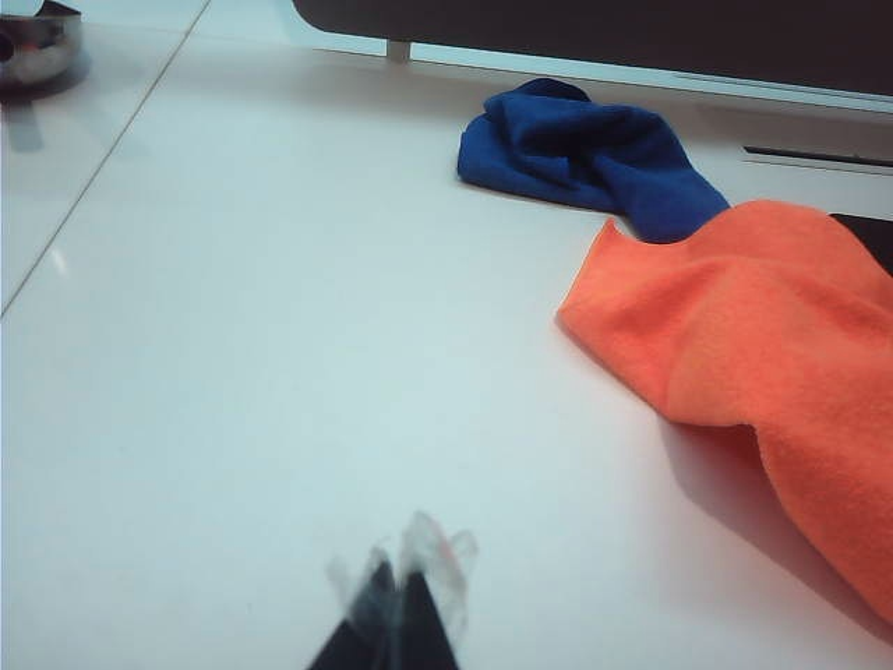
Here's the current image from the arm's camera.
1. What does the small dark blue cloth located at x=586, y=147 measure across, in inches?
About 3.1 in.
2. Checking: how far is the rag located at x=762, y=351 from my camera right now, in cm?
About 27.1 cm.
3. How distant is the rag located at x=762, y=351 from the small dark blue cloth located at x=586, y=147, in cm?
About 26.1 cm.
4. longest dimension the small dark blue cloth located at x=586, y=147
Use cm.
About 20.3 cm.
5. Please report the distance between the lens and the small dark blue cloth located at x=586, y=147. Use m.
About 0.482 m.
